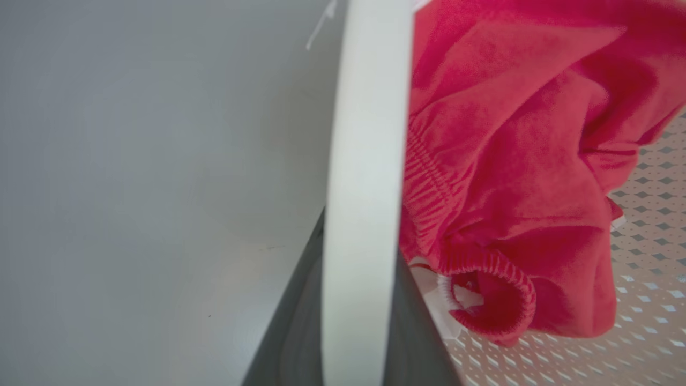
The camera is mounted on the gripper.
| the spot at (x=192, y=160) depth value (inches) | 6.6 |
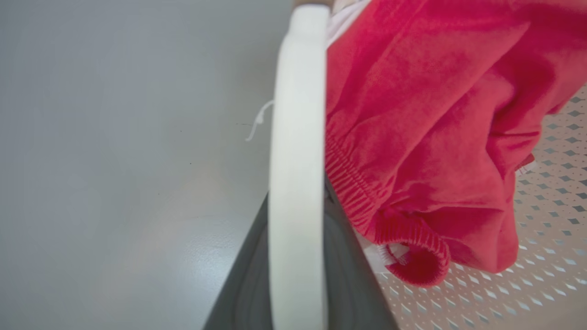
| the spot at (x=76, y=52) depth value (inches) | 6.8 |
